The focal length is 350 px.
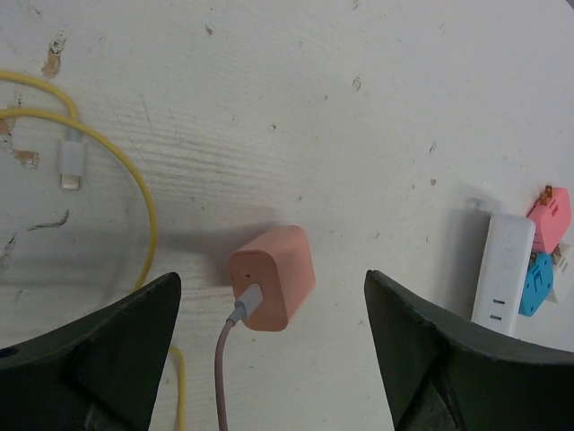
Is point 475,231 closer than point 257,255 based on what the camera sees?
No

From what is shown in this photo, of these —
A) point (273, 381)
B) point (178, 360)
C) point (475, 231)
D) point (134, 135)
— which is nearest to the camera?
point (134, 135)

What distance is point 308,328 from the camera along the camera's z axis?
0.235m

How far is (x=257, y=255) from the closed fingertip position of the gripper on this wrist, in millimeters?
18

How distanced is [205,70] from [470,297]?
1.029ft

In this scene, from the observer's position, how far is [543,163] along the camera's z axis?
0.375 m

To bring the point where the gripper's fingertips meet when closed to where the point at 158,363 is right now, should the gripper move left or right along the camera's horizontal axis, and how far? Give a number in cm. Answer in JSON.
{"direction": "left", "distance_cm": 3.9}

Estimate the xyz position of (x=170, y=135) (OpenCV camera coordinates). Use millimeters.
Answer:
(-59, -40, 169)

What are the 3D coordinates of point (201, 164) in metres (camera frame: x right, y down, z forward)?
(-0.047, -0.027, 0.179)

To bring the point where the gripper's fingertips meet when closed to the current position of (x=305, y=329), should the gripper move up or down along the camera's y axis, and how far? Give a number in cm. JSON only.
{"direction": "down", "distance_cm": 5.0}

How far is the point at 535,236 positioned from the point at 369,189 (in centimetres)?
25.1

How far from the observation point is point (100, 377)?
0.085 meters

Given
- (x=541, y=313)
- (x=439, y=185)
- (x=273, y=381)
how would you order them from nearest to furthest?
1. (x=273, y=381)
2. (x=439, y=185)
3. (x=541, y=313)

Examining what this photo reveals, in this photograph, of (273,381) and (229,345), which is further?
(273,381)

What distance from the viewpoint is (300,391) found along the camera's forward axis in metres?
0.242

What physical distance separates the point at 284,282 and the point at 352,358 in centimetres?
13.3

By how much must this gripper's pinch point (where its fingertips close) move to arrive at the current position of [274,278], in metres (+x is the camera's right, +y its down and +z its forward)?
(0.000, 0.004, 0.015)

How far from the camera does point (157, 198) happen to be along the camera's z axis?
17.0 cm

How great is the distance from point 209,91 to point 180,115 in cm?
1.9

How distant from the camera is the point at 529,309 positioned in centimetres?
38.2

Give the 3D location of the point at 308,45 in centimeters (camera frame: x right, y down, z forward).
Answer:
(0.9, -10.0, 20.0)

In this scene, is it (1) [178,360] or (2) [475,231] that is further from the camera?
(2) [475,231]

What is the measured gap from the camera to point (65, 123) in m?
0.144

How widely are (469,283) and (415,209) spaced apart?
0.388 ft

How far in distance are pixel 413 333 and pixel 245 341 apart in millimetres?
140

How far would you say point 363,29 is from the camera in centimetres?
21.9

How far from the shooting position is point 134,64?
0.510 ft
